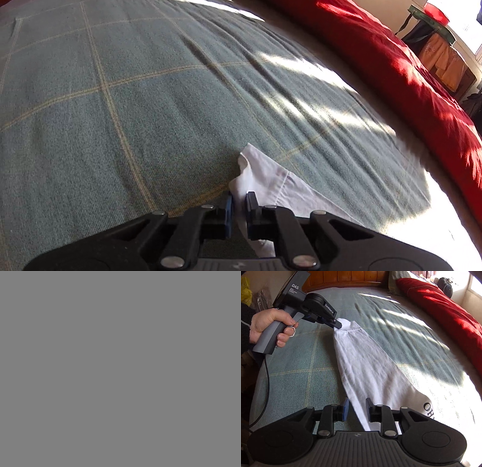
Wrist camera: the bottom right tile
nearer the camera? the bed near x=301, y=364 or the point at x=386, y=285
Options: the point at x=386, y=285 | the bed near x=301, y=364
the bed near x=301, y=364
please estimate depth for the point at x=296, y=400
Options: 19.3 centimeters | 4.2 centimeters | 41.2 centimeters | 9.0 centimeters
19.3 centimeters
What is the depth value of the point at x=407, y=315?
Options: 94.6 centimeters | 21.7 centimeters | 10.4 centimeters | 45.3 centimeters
45.3 centimeters
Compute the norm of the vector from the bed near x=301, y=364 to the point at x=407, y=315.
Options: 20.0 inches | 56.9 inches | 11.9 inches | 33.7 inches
20.0 inches
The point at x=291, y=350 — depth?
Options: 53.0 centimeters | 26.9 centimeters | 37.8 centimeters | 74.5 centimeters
26.9 centimeters
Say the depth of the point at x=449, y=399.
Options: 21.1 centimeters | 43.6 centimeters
21.1 centimeters
